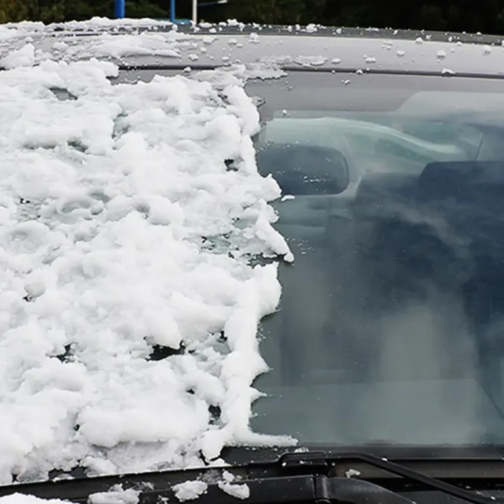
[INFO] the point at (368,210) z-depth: 2.73 meters
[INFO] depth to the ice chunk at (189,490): 2.08 meters
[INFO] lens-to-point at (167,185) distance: 2.73 meters
